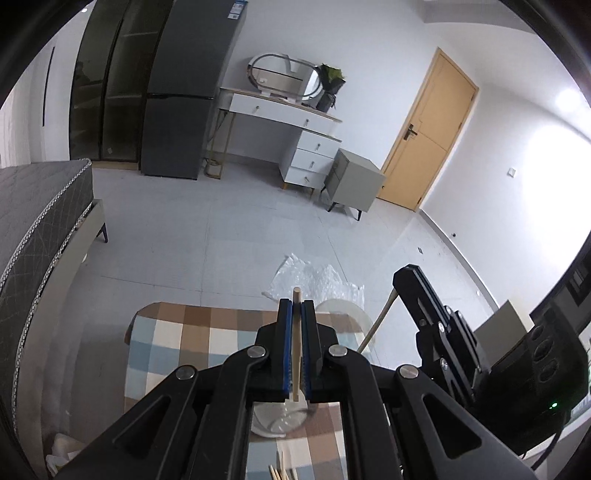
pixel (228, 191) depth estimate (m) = 1.6
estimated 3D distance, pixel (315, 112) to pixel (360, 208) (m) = 0.9
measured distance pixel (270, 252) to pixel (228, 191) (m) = 0.7
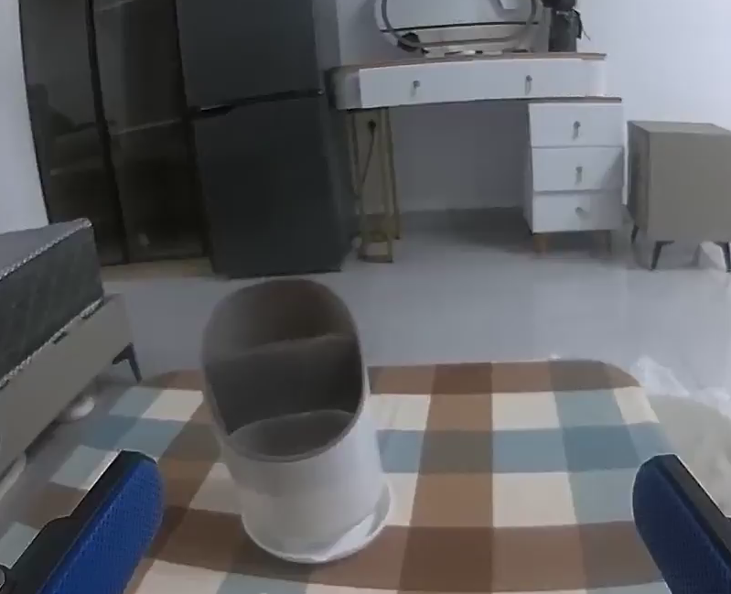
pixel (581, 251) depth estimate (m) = 2.0
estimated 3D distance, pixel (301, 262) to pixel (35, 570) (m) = 2.0
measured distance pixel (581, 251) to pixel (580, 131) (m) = 0.5
